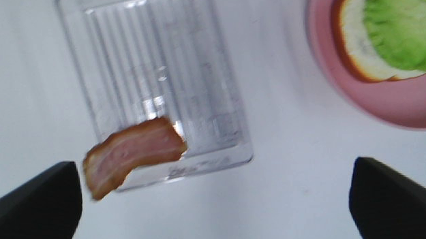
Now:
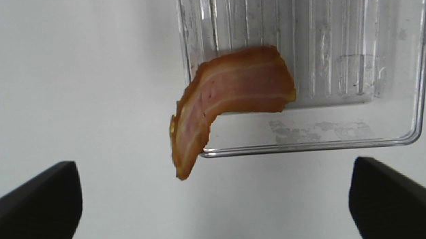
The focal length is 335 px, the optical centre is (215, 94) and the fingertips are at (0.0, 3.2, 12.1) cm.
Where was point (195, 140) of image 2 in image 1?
[109, 180]
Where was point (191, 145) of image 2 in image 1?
[104, 182]
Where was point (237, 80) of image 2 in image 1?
[144, 142]
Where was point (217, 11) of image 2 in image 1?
[122, 98]
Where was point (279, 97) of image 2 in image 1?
[175, 149]
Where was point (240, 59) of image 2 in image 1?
[143, 128]
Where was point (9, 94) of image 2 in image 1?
out of view
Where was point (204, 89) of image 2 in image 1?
[117, 150]
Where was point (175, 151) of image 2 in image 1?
[87, 181]
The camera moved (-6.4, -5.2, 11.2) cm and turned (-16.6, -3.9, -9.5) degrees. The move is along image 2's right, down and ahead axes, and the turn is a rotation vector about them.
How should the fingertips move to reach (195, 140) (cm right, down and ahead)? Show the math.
In image 1: (109, 180)
Lens distortion: small
Corrected for the turn = (109, 180) rotated by (16.6, 3.9, 9.5) degrees = (132, 65)
Parallax in y = 65 - 140 = -75 px
Pixels from centre = 65 - 94 = -29 px
Depth = (focal length · move down - pixels from centre · move ahead) / parallax = (335 · (-5.2) - (-29) · 11.2) / (-75) = (-1742 - (-324.8)) / (-75) = -1417.2 / (-75) = 18.9 cm
Right of the camera = (x - centre x) · depth / focal length = (195 - 215) · 18.9 / 335 = -1.1 cm
Down from the camera = (y - centre y) · depth / focal length = (140 - 94) · 18.9 / 335 = 2.6 cm
From the fingertips = (right, down, depth) - fingertips = (-1.1, 2.6, 18.9) - (0.0, 3.2, 12.1) = (-1.1, -0.6, 6.8) cm
Between the fingers? no
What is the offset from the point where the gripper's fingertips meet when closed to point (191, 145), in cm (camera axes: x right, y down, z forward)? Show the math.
In image 1: (104, 182)
Lens distortion: small
Corrected for the turn = (104, 182) rotated by (16.6, 3.9, 9.5) degrees = (127, 66)
Parallax in y = 66 - 145 = -79 px
Pixels from centre = 66 - 94 = -28 px
Depth = (focal length · move down - pixels from centre · move ahead) / parallax = (335 · (-5.2) - (-28) · 11.2) / (-79) = (-1742 - (-313.6)) / (-79) = -1428.4 / (-79) = 18.1 cm
Right of the camera = (x - centre x) · depth / focal length = (191 - 215) · 18.1 / 335 = -1.3 cm
Down from the camera = (y - centre y) · depth / focal length = (145 - 94) · 18.1 / 335 = 2.8 cm
From the fingertips = (right, down, depth) - fingertips = (-1.3, 2.8, 18.1) - (0.0, 3.2, 12.1) = (-1.3, -0.4, 6.0) cm
Between the fingers? no
